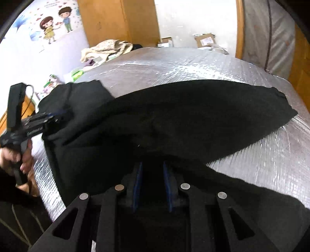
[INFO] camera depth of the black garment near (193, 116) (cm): 15
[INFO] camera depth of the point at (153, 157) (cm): 13
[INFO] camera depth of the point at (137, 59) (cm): 39
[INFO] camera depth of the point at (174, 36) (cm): 110
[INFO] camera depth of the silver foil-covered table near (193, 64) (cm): 30
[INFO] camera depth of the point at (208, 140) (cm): 13
